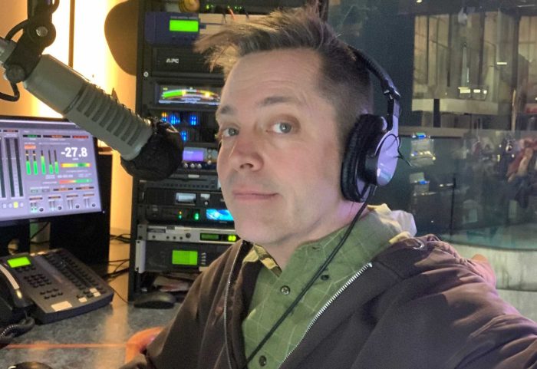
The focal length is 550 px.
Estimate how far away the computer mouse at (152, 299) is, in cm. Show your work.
Endpoints: (134, 300), (175, 300)
Actual span ≈ 10.7 cm
Span in pixels = 175 - 134 = 41 px
Distance = focal length × actual span / span in pixels = 550 × 10.7 / 41 = 143.5 cm
